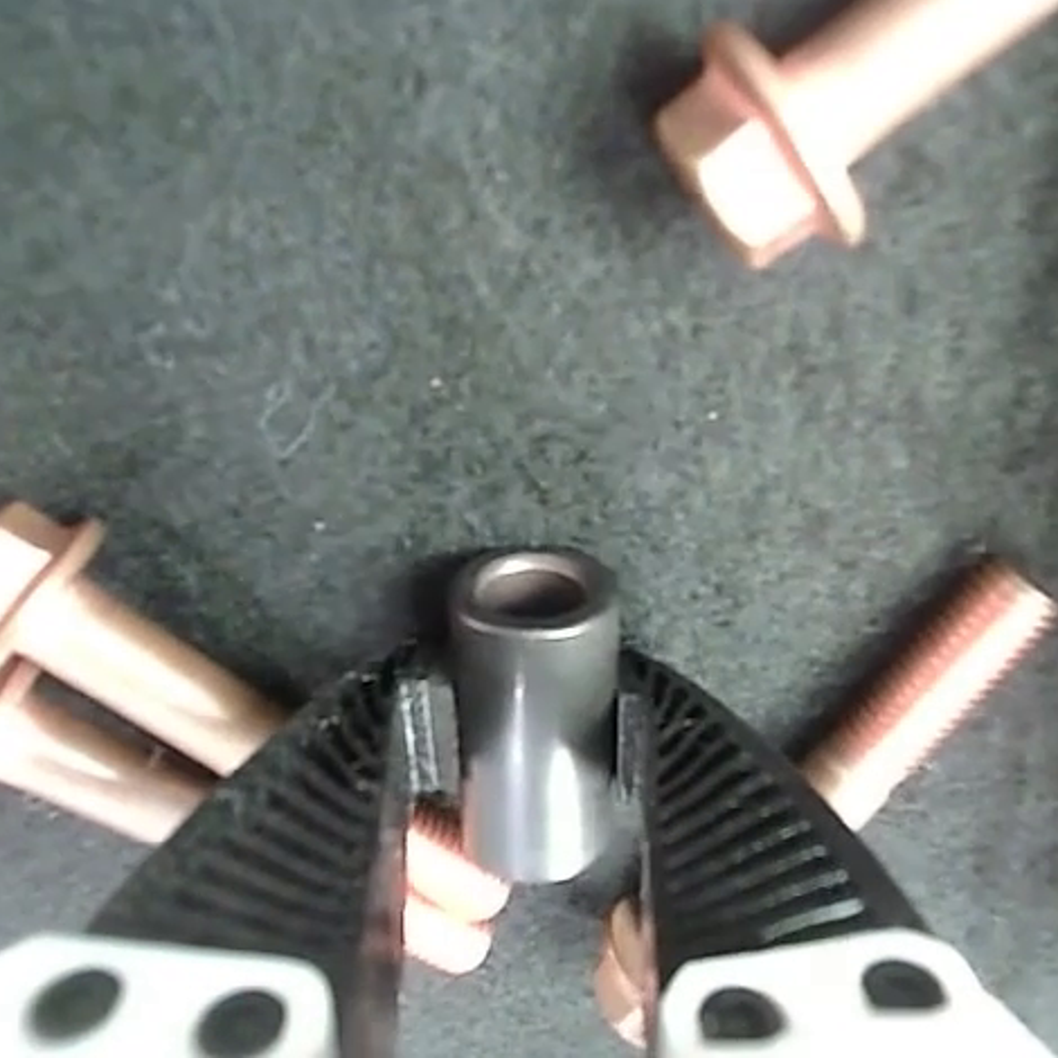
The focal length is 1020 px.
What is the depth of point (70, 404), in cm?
11.3
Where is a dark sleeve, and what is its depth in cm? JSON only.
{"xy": [534, 656], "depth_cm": 11.1}
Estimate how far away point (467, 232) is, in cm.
10.6
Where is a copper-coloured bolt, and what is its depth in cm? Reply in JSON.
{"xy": [829, 100], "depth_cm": 9.6}
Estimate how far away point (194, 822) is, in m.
0.095
